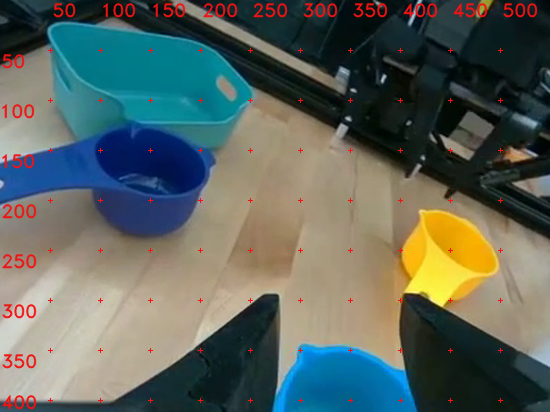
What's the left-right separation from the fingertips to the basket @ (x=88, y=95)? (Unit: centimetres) left: 15.9 cm
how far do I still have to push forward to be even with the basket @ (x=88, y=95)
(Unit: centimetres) approx. 23.2 cm
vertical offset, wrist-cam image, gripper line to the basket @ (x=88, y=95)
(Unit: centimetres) up: 3.9 cm
